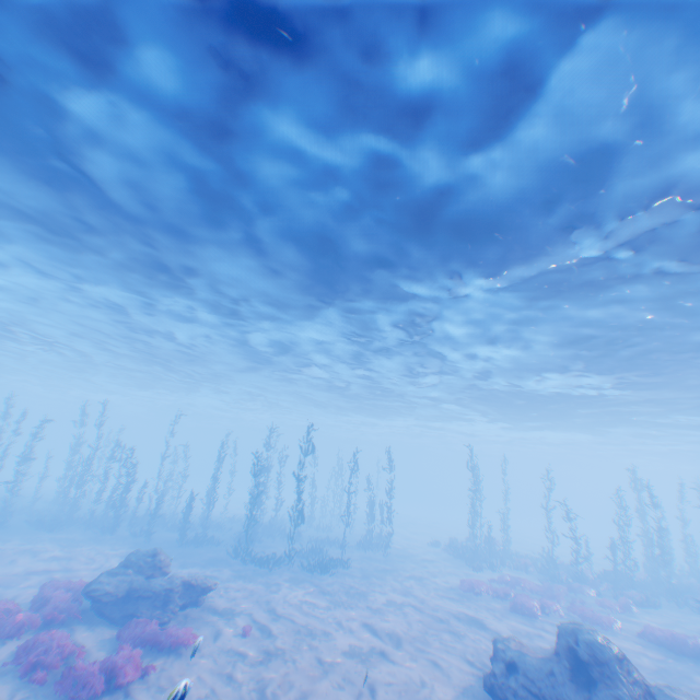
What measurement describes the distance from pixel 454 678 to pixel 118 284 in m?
20.1

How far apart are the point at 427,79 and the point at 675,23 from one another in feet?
12.4

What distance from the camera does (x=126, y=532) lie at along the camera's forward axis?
23859 millimetres

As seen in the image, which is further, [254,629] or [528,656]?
[254,629]

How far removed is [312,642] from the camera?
11.8 meters

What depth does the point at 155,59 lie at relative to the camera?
6.78 m

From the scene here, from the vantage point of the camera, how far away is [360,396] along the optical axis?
35.5m

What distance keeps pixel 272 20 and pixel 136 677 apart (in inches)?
591

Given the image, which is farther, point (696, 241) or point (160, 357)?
point (160, 357)

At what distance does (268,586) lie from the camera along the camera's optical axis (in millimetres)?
16562

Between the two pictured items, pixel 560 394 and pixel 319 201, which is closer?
pixel 319 201

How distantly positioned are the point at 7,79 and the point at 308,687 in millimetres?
16232

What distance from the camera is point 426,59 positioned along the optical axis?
6.29 metres

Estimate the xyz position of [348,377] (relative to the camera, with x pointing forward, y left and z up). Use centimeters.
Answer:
(2881, 14, -230)

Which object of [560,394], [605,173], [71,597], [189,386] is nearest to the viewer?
[605,173]

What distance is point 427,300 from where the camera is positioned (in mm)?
14797

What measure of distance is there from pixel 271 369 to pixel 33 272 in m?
15.8

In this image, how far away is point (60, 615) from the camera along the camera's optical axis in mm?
11180

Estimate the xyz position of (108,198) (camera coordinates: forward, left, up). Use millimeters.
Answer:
(10789, 7434, 4670)

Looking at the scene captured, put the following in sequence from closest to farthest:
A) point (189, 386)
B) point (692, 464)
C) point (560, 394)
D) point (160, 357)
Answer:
point (560, 394)
point (160, 357)
point (189, 386)
point (692, 464)

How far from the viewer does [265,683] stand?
30.8ft

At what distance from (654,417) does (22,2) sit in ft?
138

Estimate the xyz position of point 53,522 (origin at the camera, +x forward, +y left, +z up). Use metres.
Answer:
(21.94, 18.61, -10.80)
